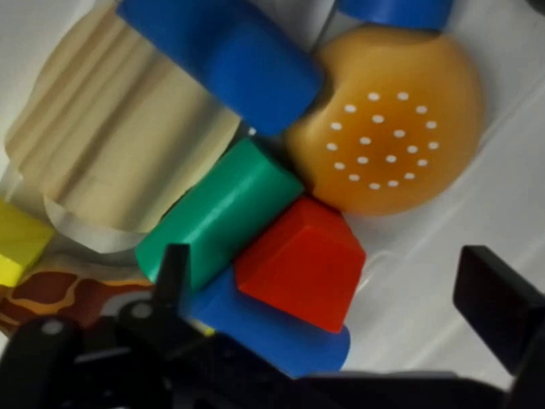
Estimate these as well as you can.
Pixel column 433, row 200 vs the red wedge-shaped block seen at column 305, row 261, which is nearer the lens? red wedge-shaped block seen at column 305, row 261
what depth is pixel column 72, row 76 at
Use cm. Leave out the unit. 15.6
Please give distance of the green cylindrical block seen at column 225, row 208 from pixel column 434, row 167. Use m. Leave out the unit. 0.073
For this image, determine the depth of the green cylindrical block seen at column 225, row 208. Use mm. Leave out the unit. 166
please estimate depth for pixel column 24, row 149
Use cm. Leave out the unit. 16.3
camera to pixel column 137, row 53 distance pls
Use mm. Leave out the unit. 154
